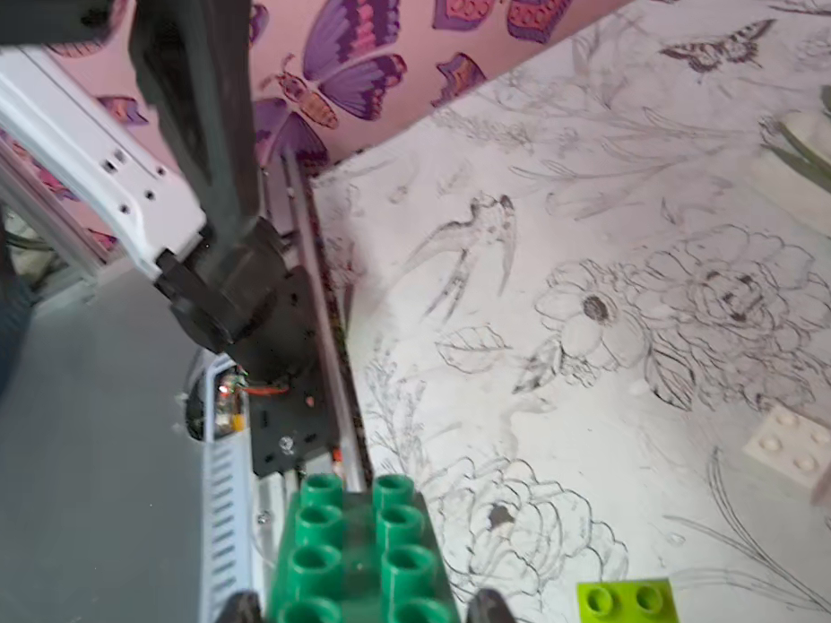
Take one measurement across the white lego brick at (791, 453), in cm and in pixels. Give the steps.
True span: about 3.3 cm
Opposite edges: (780, 474), (812, 418)
Span in pixels = sqrt((812 - 780)^2 + (474 - 418)^2) = 64 px
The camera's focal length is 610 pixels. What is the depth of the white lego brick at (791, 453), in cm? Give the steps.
Depth = focal length * true span / span in pixels = 610 * 3.3 / 64 = 31.5 cm
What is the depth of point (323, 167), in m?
0.780
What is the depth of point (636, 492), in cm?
34.1
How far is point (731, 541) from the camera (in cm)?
30.7
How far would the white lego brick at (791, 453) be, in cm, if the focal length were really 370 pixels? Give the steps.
Depth = focal length * true span / span in pixels = 370 * 3.3 / 64 = 19.1 cm
